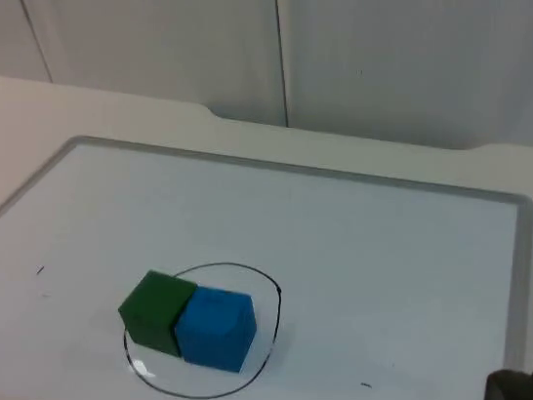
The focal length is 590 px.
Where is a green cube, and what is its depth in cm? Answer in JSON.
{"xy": [150, 311], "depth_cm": 50.0}
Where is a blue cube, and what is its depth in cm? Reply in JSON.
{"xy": [216, 326], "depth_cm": 48.1}
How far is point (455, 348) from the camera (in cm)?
51.6
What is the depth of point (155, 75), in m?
0.873
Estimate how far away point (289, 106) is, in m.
0.834
